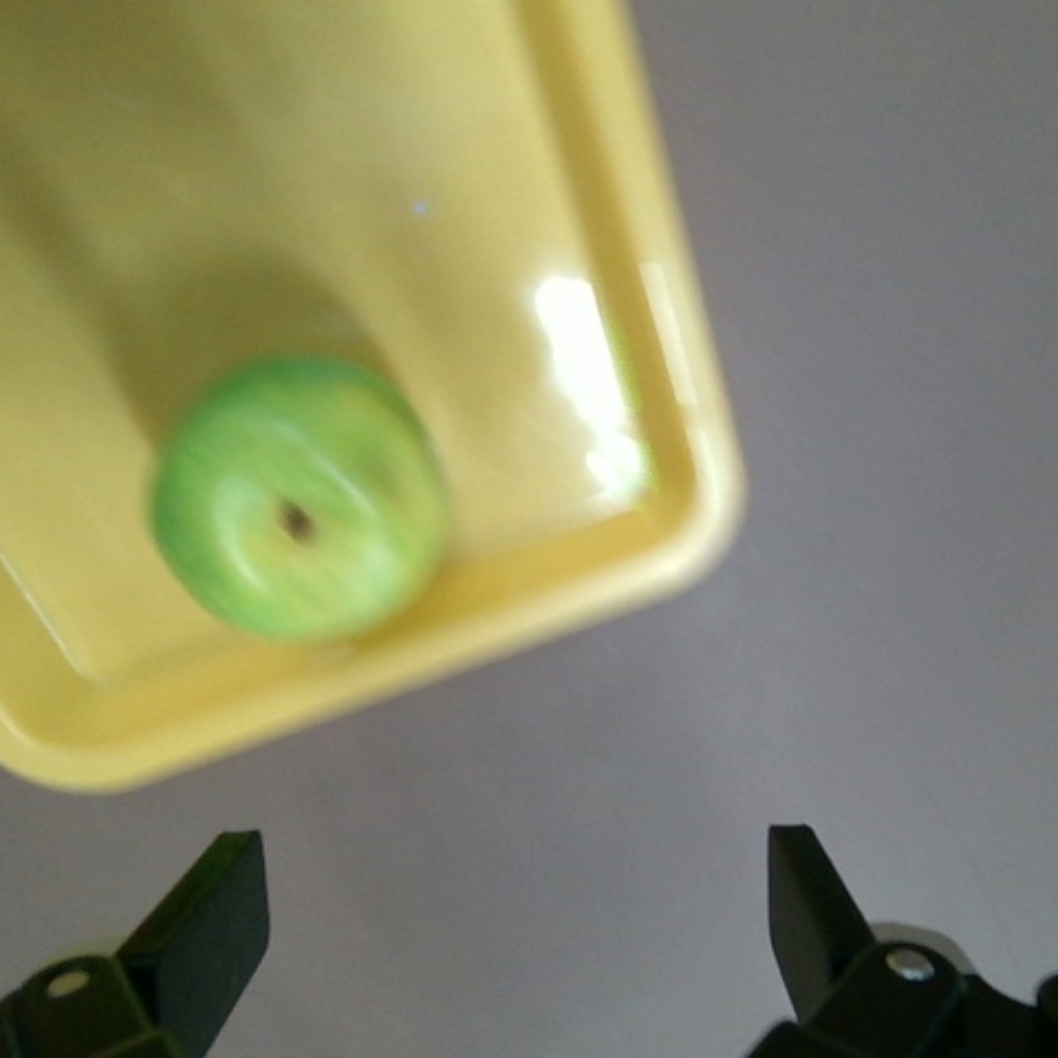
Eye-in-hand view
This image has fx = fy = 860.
**Distance of the green apple at (300, 501) from the lens? Give it in centimetres. Tell me briefly.**
Close to 21.6 cm.

**What's the actual width across the green apple at (300, 501)? Give it in centimetres. Tell me briefly.**
Approximately 7.5 cm.

**What depth does the camera see the tray at (640, 333) at? Give it in centimetres. Answer in a sentence.**
I'd estimate 26.7 cm.

